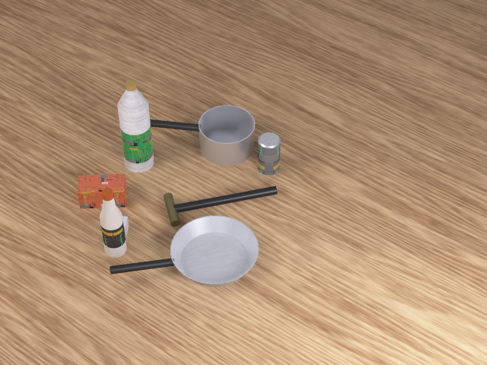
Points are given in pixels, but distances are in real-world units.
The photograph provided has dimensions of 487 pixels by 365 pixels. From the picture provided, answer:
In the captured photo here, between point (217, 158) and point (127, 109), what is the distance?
0.33 metres

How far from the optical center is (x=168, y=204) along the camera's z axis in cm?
263.7

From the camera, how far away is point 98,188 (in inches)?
103.15

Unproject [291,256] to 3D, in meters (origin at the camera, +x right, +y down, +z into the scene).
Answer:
(0.131, 0.204, 2.541)

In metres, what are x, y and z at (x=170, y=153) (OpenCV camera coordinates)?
(-0.224, -0.089, 2.817)

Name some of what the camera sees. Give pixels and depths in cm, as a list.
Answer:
- pan (207,252): 254.6 cm
- box (95,186): 262.4 cm

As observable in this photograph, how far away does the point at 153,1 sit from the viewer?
11.011ft

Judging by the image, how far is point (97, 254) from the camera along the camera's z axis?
254.3cm

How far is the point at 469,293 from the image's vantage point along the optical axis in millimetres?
2457

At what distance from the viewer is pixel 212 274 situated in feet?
8.17

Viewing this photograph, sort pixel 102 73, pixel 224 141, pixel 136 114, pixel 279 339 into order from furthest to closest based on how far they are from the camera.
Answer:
pixel 102 73 > pixel 224 141 > pixel 136 114 > pixel 279 339

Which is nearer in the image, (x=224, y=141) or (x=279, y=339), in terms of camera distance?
(x=279, y=339)

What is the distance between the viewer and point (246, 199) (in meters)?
2.67

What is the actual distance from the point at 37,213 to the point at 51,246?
13.6 cm

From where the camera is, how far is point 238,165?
9.129 feet

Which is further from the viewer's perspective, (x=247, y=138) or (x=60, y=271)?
(x=247, y=138)

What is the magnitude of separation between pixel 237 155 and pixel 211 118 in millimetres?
164

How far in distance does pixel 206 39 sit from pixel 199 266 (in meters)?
1.00
